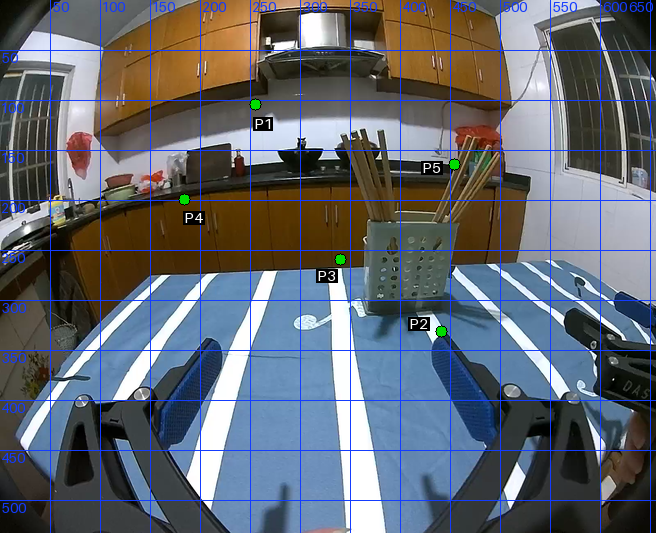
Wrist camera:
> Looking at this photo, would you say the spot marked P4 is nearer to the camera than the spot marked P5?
yes
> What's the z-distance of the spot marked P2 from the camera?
0.33 meters
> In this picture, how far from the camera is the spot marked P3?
1.66 meters
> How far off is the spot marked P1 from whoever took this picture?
1.73 meters
